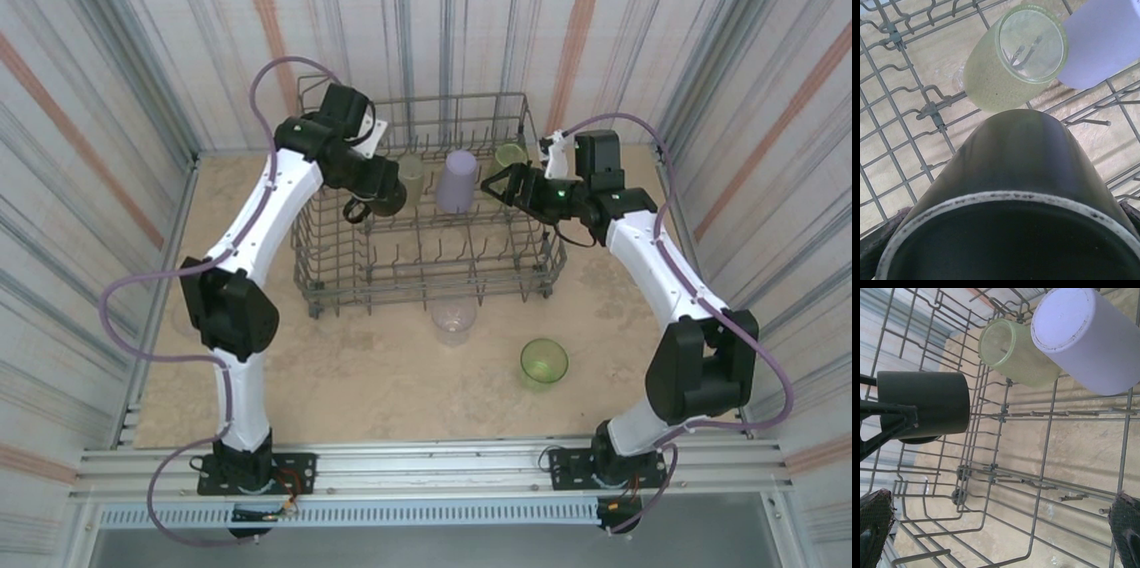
Comparing the lavender cup at column 1108, row 41 with the dark cup at column 1021, row 169, the nearer to the camera is the dark cup.
The distance between the camera and the yellow-green cup at column 1003, row 70 comes out to 16 centimeters.
In this photo, of point column 907, row 45 and point column 957, row 181, the one closer to the camera is point column 957, row 181.
From the viewpoint of this photo, point column 878, row 248 is 7 centimeters away.
Of point column 1090, row 63 and point column 865, row 184, the more distant from the viewpoint is point column 865, row 184.
Between point column 1046, row 81 and point column 877, row 111, the one more in the foreground is point column 1046, row 81.
